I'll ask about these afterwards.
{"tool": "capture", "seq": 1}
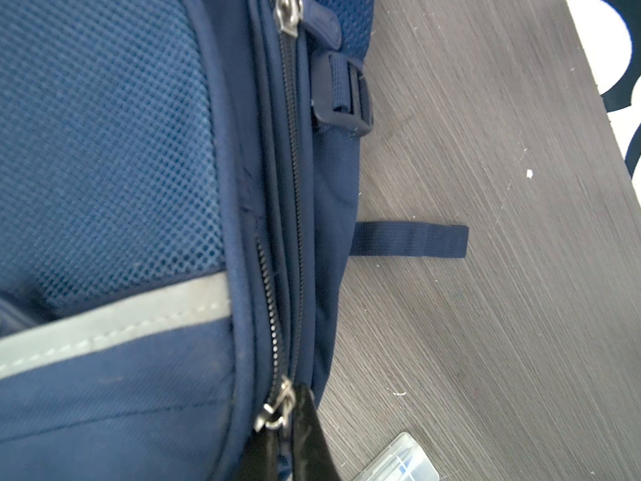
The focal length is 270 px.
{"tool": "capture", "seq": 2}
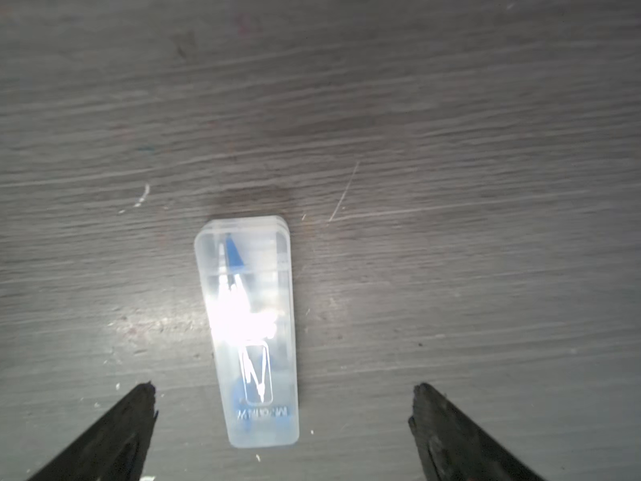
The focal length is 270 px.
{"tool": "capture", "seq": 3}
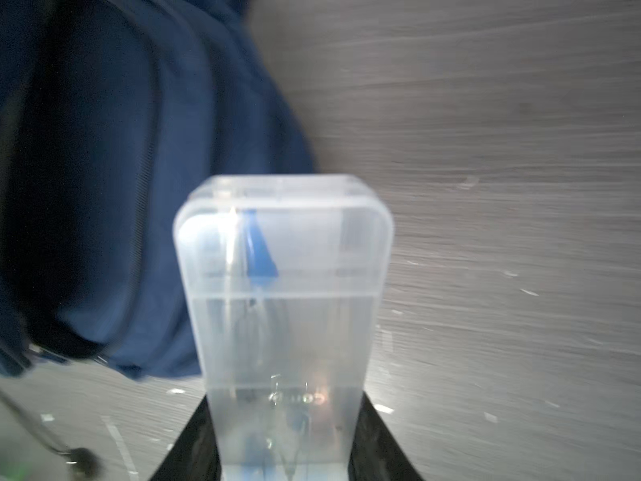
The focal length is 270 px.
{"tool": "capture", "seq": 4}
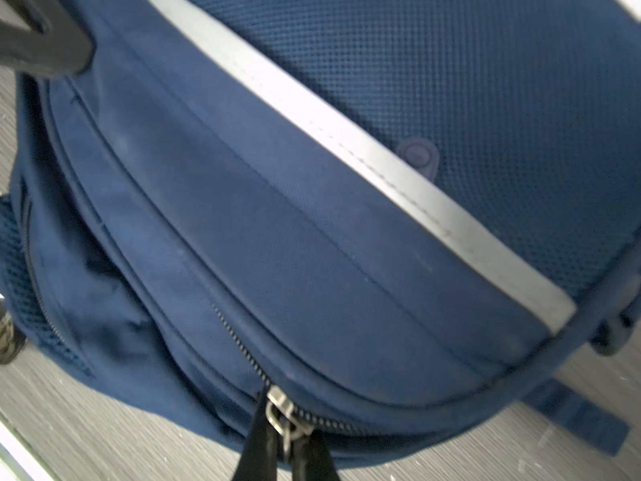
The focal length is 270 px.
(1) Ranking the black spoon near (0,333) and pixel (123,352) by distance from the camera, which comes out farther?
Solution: I'd go with the black spoon near (0,333).
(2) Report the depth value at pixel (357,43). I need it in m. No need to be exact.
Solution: The depth is 0.08 metres.
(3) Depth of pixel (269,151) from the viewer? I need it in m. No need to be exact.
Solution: 0.07 metres or so.
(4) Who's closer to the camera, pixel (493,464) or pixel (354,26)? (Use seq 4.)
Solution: Should be pixel (354,26).
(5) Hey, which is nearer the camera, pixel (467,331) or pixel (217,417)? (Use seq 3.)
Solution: Pixel (217,417) is closer.
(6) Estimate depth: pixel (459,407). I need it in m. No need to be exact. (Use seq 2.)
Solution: 0.18 metres from the camera.
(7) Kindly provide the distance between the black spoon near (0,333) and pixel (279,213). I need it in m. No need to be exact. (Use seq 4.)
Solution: approx 0.24 metres
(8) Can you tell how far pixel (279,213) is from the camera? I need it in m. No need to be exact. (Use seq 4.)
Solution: Roughly 0.07 metres.
